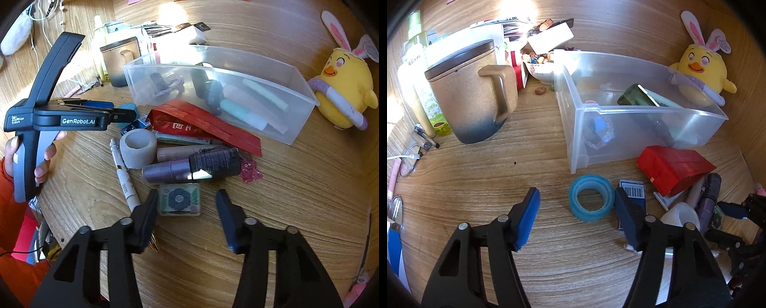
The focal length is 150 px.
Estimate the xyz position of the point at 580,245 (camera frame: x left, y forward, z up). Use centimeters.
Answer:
(-0.4, 10.2, -7.6)

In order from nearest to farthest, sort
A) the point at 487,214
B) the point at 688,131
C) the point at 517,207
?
the point at 517,207, the point at 487,214, the point at 688,131

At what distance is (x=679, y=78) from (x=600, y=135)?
10.56 inches

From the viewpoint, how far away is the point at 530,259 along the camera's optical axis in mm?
90

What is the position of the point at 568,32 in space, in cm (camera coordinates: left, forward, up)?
(1.3, 18.3, 20.3)

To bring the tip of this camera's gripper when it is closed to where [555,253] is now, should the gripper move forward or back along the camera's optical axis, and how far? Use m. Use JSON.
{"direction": "back", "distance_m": 0.034}

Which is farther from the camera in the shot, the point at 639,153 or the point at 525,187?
the point at 639,153

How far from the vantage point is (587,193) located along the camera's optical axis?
0.13 meters

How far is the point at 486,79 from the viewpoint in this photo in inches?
4.33

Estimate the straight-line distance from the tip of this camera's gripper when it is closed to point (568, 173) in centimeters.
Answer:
2.1

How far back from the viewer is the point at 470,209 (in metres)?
0.11

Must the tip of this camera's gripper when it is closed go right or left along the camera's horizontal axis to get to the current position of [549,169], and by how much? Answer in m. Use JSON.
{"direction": "left", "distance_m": 0.026}

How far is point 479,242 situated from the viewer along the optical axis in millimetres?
58

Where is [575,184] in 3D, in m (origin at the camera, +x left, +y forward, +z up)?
(0.000, 0.119, -0.026)

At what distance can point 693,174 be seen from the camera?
110 millimetres

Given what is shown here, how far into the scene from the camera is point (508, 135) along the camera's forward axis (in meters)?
0.17

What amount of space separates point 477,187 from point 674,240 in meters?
0.17

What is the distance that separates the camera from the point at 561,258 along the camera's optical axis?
9.4 cm

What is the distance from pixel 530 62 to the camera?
202mm

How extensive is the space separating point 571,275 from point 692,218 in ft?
0.38

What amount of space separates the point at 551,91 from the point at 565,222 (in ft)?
0.70

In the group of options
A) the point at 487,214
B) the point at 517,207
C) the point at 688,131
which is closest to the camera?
the point at 517,207

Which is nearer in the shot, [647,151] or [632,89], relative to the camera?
[647,151]

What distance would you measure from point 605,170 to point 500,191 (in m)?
0.11

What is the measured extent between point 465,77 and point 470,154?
9.5 centimetres

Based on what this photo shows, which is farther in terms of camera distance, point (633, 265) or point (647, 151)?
point (647, 151)

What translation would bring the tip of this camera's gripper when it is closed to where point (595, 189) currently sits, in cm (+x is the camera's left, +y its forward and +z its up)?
(-1.8, 0.0, 0.1)
